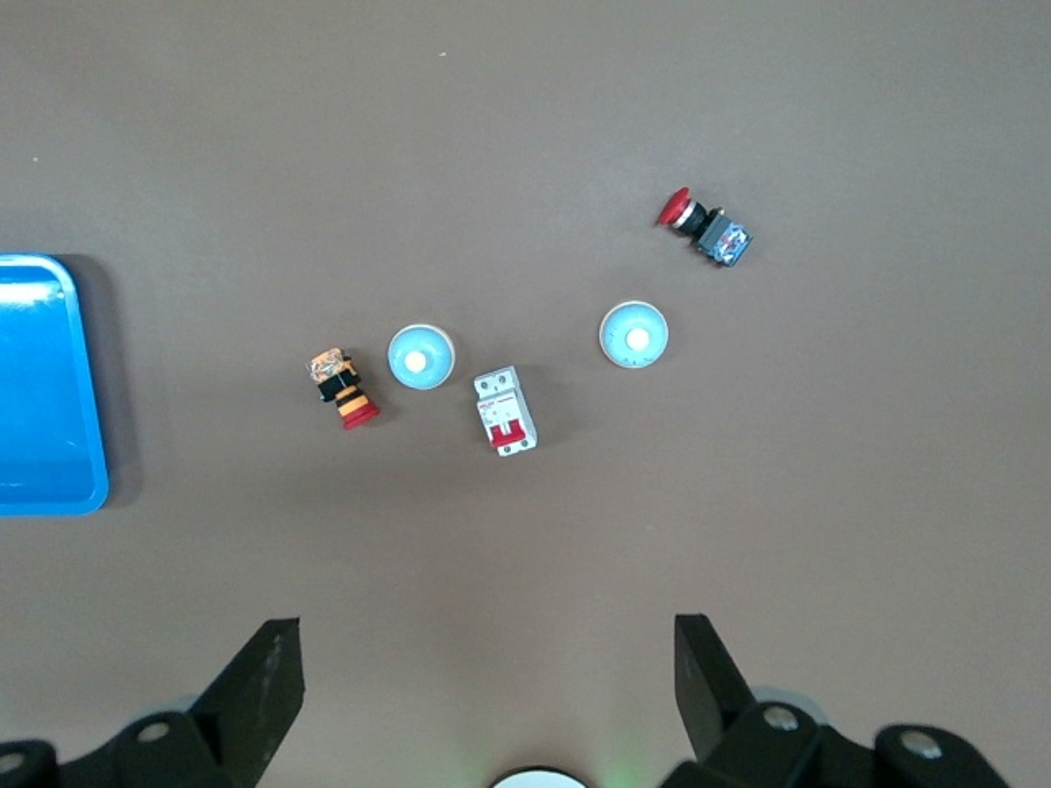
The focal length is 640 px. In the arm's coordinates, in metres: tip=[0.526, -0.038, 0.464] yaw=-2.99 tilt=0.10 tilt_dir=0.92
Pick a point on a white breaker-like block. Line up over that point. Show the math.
White breaker-like block: pixel (501, 403)
Going straight down, the gripper lands at: (548, 367)
Gap right in the picture ≈ -0.040 m
Gap up in the picture ≈ -0.023 m
Picture right, in the arm's axes = (cos(yaw), sin(yaw)) = (cos(-2.99), sin(-2.99)) = (-0.989, -0.151)
Picture up, in the arm's axes = (-sin(yaw), cos(yaw)) = (0.151, -0.989)
Move = gap right · picture right + gap up · picture up = -0.040 · (-0.989, -0.151) + (-0.023) · (0.151, -0.989) = (0.036, 0.029) m
Goal = tip + move = (0.526, -0.038) + (0.036, 0.029) = (0.562, -0.009) m
Length of the move = √(0.036² + 0.029²) = 0.046 m
Lined up to begin with (within 0.02 m)? 0.046 ≥ 0.02, so no
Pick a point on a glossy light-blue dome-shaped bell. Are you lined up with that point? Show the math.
Glossy light-blue dome-shaped bell: pixel (421, 353)
Going straight down, the gripper lands at: (548, 367)
Gap right in the picture ≈ -0.115 m
Gap up in the picture ≈ 0.020 m
Picture right, in the arm's axes = (cos(yaw), sin(yaw)) = (cos(-2.99), sin(-2.99)) = (-0.989, -0.151)
Picture up, in the arm's axes = (-sin(yaw), cos(yaw)) = (0.151, -0.989)
Move = gap right · picture right + gap up · picture up = -0.115 · (-0.989, -0.151) + 0.020 · (0.151, -0.989) = (0.117, -0.002) m
Goal = tip + move = (0.526, -0.038) + (0.117, -0.002) = (0.643, -0.040) m
Length of the move = √(0.117² + (-0.002)²) = 0.117 m
Lined up (within 0.02 m)? 0.117 ≥ 0.02, so no
